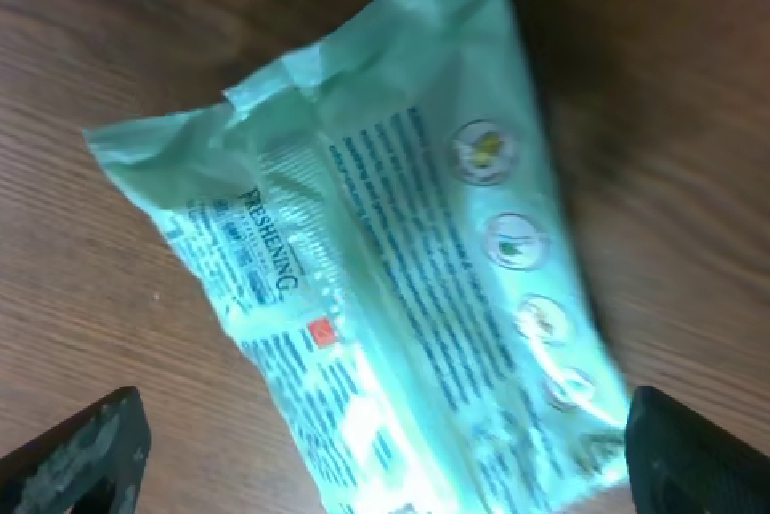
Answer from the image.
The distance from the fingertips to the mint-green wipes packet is 4.1 centimetres.
